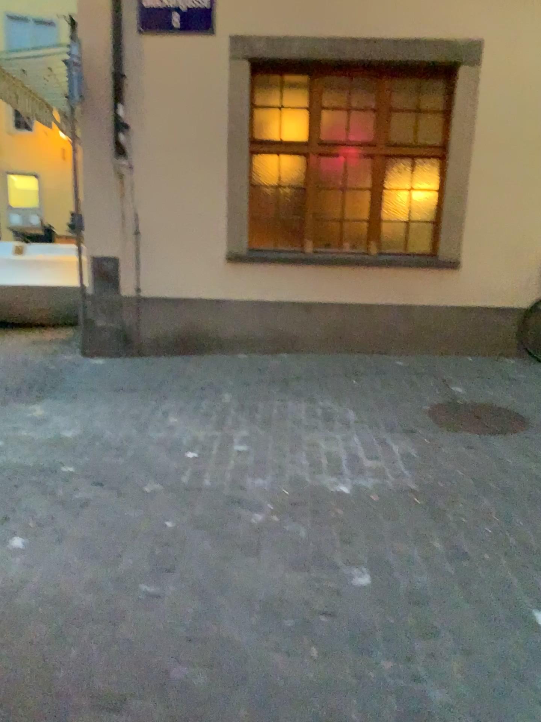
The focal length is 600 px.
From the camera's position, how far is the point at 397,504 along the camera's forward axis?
3057 mm

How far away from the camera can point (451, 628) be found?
2.07 meters

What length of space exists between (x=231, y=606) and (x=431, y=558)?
90 cm

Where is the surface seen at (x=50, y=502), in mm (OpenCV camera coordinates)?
(-1126, 766, 3090)

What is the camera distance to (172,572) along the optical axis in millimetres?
2404

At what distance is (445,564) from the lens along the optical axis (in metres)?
2.50

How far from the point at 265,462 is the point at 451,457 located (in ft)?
3.84

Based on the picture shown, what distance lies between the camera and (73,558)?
252cm

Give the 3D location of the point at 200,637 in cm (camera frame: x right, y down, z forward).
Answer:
(-23, 96, 202)

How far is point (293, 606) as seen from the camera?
219 cm

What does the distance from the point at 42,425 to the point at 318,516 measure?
7.78 ft

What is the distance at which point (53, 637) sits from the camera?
201cm

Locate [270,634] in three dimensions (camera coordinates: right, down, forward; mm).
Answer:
(4, 955, 2037)

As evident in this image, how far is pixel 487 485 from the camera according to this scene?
3.32m

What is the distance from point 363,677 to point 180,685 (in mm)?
561

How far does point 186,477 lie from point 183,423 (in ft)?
3.52

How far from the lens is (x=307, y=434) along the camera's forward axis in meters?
4.19
